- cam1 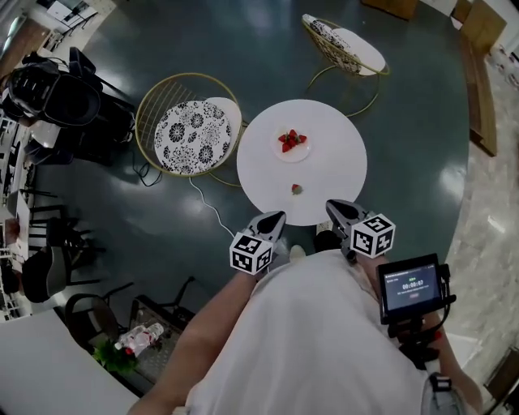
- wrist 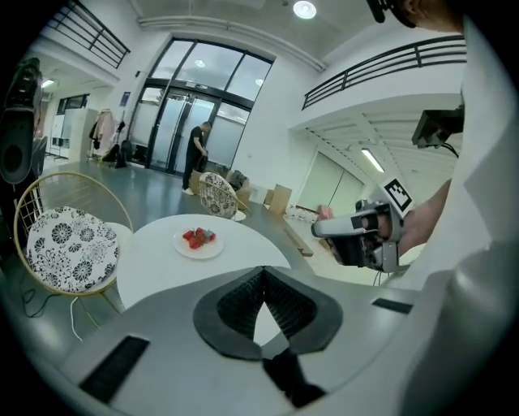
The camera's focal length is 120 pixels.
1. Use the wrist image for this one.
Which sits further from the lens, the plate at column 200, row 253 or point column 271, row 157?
point column 271, row 157
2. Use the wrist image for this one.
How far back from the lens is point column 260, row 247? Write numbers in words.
forty-five centimetres
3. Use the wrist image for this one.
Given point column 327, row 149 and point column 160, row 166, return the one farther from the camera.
point column 327, row 149
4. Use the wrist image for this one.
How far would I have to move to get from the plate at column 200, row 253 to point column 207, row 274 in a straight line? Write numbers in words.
seven centimetres
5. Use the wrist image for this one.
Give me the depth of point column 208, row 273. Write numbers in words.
twenty-six centimetres
